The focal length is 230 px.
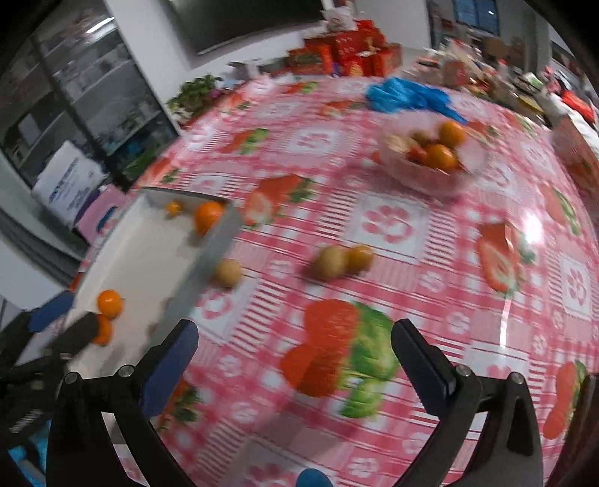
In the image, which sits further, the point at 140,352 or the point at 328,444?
the point at 140,352

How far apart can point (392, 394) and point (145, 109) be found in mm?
1645

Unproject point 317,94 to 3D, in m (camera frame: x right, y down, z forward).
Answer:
(0.052, -0.348, 0.406)

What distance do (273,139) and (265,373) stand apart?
323 millimetres

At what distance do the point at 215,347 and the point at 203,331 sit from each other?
0.021 m

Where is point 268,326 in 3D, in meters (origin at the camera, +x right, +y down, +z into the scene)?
(-0.020, 0.056, 0.179)

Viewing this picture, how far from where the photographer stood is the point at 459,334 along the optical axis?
0.133 m

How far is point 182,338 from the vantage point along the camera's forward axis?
9.1 centimetres

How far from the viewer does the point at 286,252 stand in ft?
0.694

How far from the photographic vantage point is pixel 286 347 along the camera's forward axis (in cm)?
16.6

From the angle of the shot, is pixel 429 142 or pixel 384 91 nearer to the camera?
pixel 429 142

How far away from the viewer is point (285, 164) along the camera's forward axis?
286 mm

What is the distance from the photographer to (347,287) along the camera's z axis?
18.0cm

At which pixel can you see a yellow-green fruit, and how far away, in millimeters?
(228, 272), 192 millimeters

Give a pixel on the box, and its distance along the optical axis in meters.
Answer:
[224, 232], 0.215 meters

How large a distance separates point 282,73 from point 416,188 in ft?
6.654

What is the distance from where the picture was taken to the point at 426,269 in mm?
168

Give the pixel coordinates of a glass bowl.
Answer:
(422, 183)

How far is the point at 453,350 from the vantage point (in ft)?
0.423

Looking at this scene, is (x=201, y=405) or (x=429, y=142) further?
(x=429, y=142)

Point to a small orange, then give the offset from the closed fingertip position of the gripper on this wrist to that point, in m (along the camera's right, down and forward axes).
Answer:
(361, 258), offset (0.050, -0.035, 0.040)
